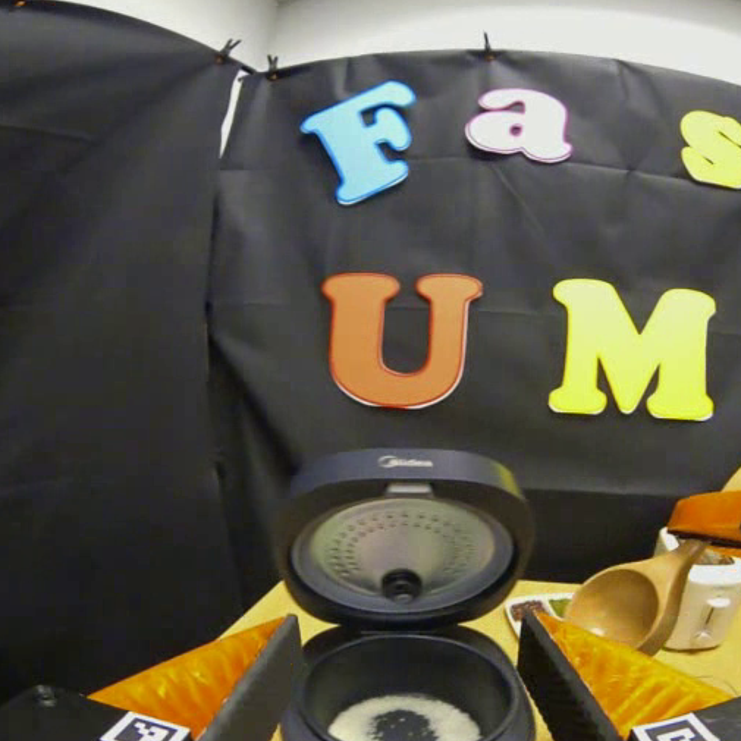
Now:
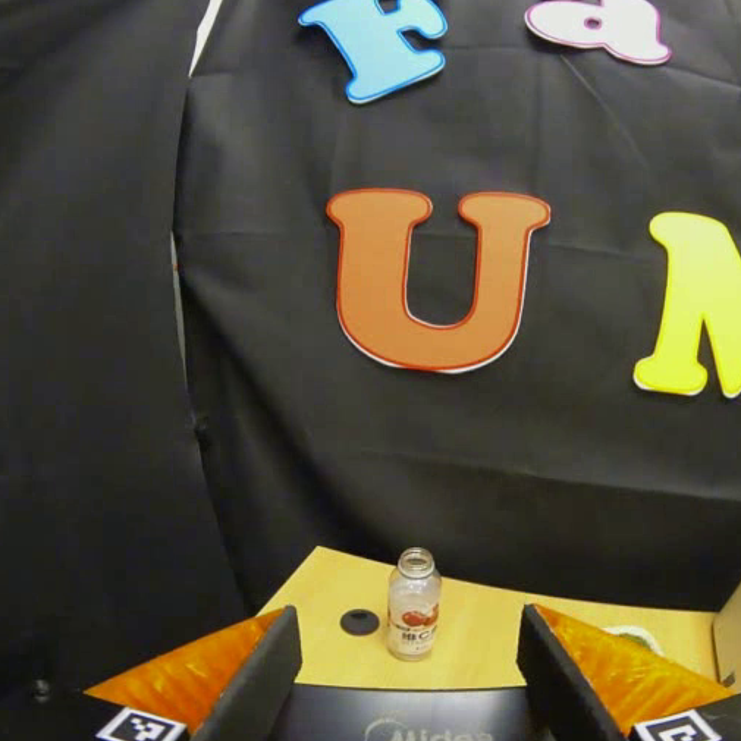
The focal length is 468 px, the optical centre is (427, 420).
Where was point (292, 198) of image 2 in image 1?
[296, 277]
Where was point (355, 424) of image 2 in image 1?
[343, 448]
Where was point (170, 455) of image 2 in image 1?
[193, 476]
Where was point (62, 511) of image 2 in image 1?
[102, 512]
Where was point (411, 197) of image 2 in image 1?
[383, 279]
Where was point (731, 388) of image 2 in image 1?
[626, 406]
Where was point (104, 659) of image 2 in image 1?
[124, 648]
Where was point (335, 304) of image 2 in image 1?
[328, 360]
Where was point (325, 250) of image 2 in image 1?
[320, 318]
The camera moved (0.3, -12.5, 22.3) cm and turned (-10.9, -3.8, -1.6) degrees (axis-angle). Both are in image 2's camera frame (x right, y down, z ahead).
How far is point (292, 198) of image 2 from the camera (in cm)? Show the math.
In image 1: (296, 277)
Lens distortion: too large to triangulate
Estimated depth ≈ 61.8 cm
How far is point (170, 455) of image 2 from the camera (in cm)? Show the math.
In image 1: (193, 476)
Lens distortion: too large to triangulate
Estimated depth ≈ 72.3 cm
